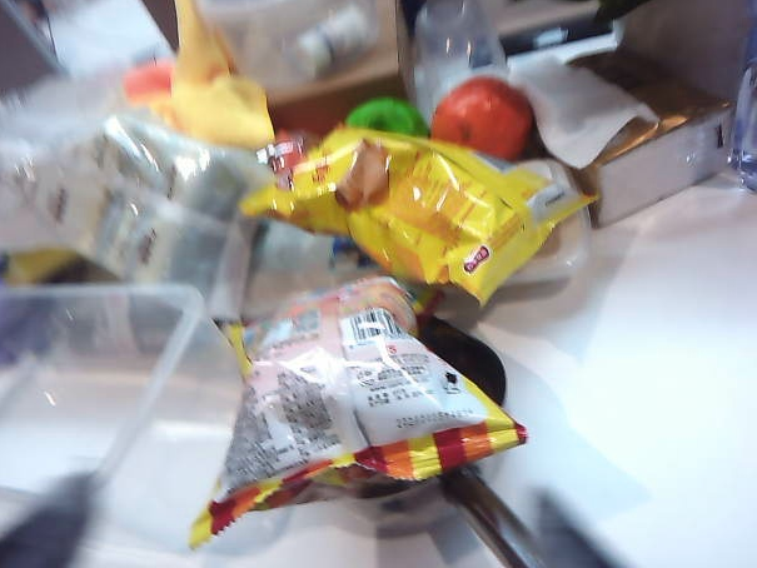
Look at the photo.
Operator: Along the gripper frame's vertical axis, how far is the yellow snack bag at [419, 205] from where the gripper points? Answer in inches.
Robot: 2.5in down
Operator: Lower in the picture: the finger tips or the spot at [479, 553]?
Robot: the spot at [479, 553]
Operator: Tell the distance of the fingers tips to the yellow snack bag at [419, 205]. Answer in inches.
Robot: roughly 10.1in
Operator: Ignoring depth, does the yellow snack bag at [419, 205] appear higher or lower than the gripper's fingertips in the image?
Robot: higher
